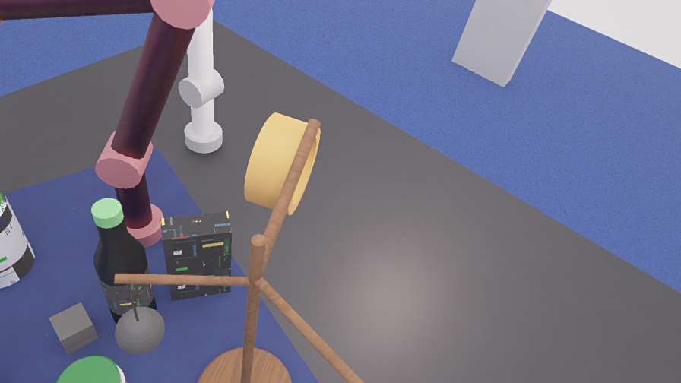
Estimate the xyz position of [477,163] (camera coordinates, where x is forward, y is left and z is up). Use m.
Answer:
(2.496, -0.747, 0.155)

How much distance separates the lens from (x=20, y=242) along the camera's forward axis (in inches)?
25.40

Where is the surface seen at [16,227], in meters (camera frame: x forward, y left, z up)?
(0.633, 0.447, -0.050)

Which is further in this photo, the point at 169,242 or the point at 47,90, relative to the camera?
the point at 47,90

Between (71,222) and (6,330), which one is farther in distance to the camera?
(71,222)

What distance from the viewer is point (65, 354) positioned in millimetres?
617

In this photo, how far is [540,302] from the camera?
824 mm

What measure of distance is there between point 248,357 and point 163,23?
37.5cm

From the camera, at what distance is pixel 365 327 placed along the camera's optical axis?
0.727m

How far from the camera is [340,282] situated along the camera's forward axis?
2.546 feet

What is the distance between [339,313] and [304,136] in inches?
15.17

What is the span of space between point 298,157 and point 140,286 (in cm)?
31.6

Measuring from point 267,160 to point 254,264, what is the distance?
11.0cm

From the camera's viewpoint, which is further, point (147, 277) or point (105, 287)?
point (105, 287)

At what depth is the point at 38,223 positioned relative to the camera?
0.746 metres

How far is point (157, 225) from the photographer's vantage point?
744mm

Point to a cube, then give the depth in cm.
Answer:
(74, 327), 60.3 cm

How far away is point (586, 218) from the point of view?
2349 millimetres

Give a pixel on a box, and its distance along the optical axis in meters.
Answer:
(197,251), 0.624 meters

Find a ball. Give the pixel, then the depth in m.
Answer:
[140, 330], 0.412 m
